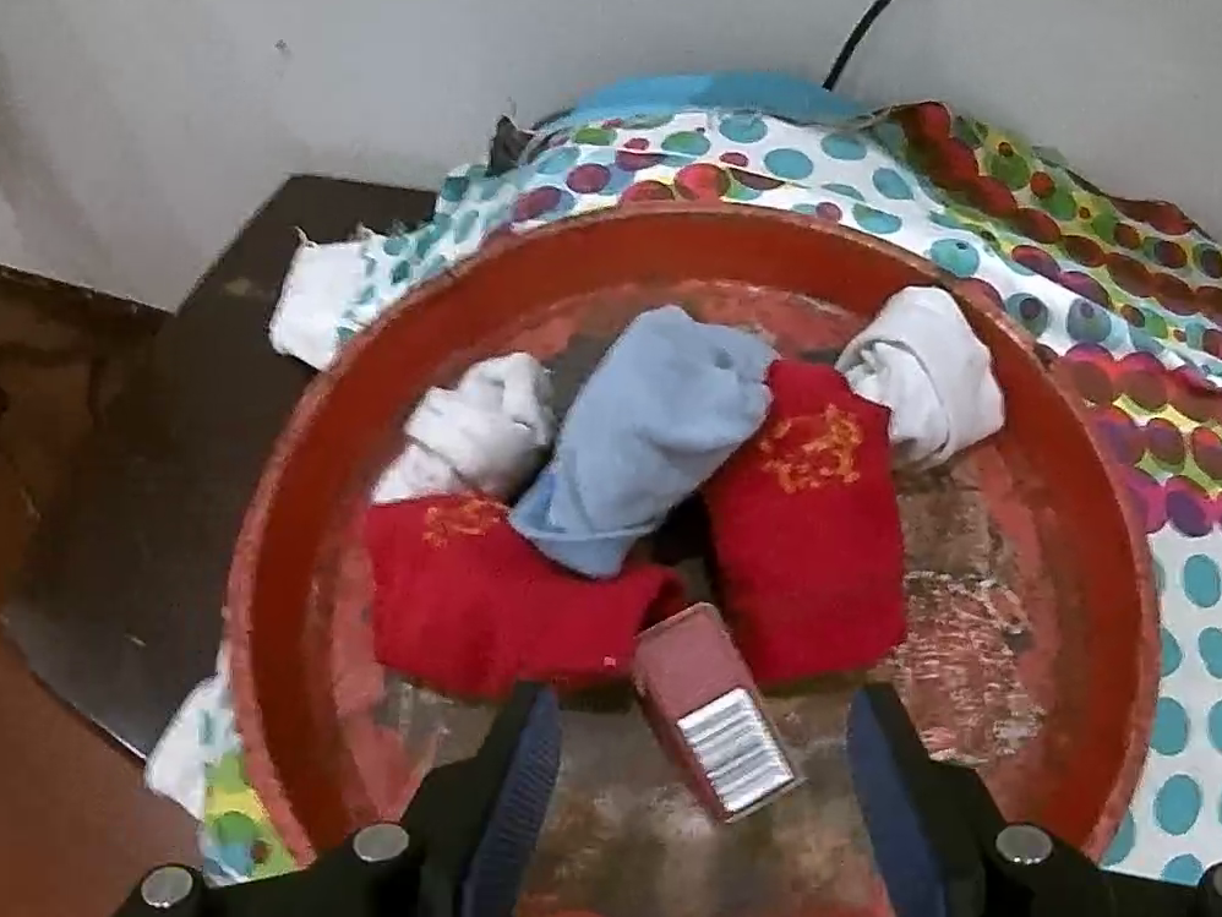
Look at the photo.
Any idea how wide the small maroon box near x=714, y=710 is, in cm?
3.3
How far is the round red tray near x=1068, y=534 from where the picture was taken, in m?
0.279
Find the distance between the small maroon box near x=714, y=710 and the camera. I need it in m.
0.213
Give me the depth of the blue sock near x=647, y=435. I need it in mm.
207
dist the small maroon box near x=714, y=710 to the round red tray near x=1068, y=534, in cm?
16.6
